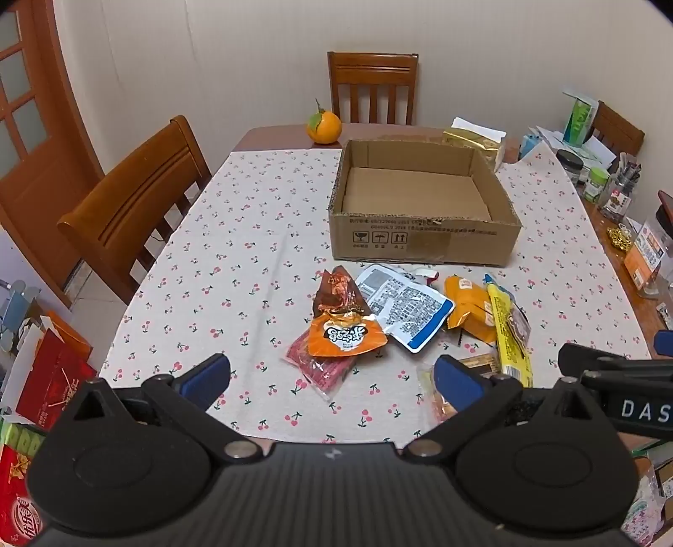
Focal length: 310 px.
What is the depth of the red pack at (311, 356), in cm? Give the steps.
Actual size ≈ 6.2 cm
Edges: (293, 343), (343, 379)
Size in pixels = √((343 - 293)² + (379 - 343)²) = 62 px
Distance = focal length × actual size / size in pixels = 310 × 6.2 / 62 = 31.0 cm
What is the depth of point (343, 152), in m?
0.48
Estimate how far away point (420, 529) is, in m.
0.04
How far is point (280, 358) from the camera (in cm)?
32.5
